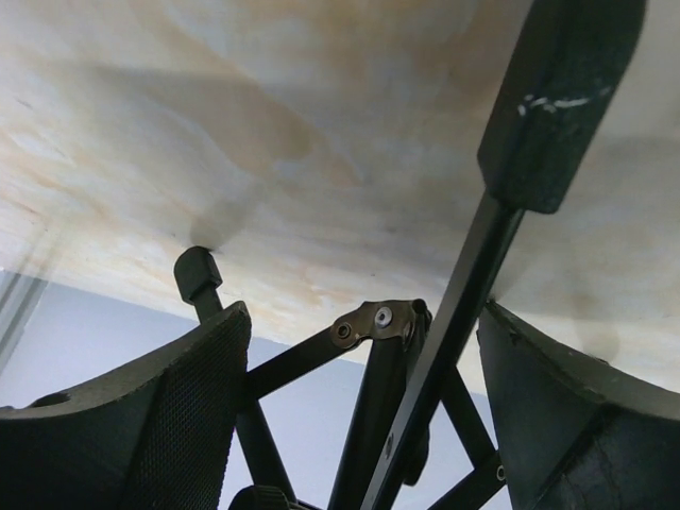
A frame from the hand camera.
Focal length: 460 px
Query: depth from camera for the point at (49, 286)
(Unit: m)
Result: Somewhere near 0.565 m.
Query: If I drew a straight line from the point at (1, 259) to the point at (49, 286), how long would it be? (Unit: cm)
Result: roughly 12.9 cm
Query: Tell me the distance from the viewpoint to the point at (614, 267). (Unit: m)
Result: 0.097 m, roughly.
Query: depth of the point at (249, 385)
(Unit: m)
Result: That's 0.144 m.
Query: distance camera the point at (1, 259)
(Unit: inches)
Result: 17.5 in or so.
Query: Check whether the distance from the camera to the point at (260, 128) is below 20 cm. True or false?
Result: True.
